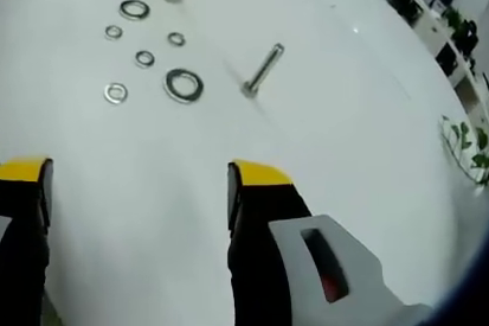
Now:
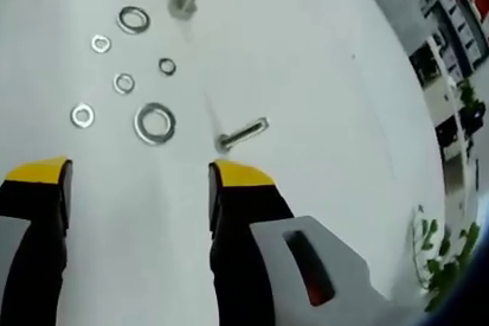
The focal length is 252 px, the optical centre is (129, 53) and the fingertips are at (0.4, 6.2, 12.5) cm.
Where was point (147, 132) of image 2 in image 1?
[178, 94]
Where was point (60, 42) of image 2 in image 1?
[75, 37]
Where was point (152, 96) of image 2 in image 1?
[172, 64]
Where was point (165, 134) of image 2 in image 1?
[195, 92]
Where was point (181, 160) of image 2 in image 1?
[215, 112]
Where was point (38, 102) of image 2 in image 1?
[69, 89]
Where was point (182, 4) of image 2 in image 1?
out of view
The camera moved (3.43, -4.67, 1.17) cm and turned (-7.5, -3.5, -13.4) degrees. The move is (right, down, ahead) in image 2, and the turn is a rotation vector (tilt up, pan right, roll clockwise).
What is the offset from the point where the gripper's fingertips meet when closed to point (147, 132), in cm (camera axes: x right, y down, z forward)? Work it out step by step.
Same point in image 1: (178, 94)
Lens distortion: small
Corrected for the turn = (178, 94) rotated by (7.5, 3.5, 13.4) degrees = (186, 73)
Shift in y = 73 − 132 = -59 px
Pixels from centre = 73 − 53 = 20 px
Depth = (focal length × move down − pixels from centre × move ahead) ÷ shift = (252 × (-4.67) − 20 × 1.17) ÷ (-59) = (-1176.84 − 23.4) ÷ (-59) = -1200.24 ÷ (-59) = 20.3 cm
Right of the camera ≈ 1.5 cm
Down from the camera ≈ 6.6 cm
Offset = (right, down, depth) − fingertips = (1.5, 6.6, 20.3) − (0.4, 6.2, 12.5) = (1.1, 0.4, 7.8) cm
Would closing now pinch that exact spot? no
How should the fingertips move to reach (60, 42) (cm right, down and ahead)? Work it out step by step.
Same point in image 1: (75, 37)
Lens distortion: small
Corrected for the turn = (75, 37) rotated by (7.5, 3.5, 13.4) degrees = (99, -6)
Shift in y = -6 − 42 = -48 px
Pixels from centre = -6 − 53 = -59 px
Depth = (focal length × move down − pixels from centre × move ahead) ÷ shift = (252 × (-4.67) − (-59) × 1.17) ÷ (-48) = (-1176.84 − (-69.03)) ÷ (-48) = -1107.81 ÷ (-48) = 23.1 cm
Right of the camera ≈ -6.5 cm
Down from the camera ≈ -1.1 cm
Offset = (right, down, depth) − fingertips = (-6.5, -1.1, 23.1) − (0.4, 6.2, 12.5) = (-6.9, -7.3, 10.6) cm
Would closing now pinch that exact spot? no
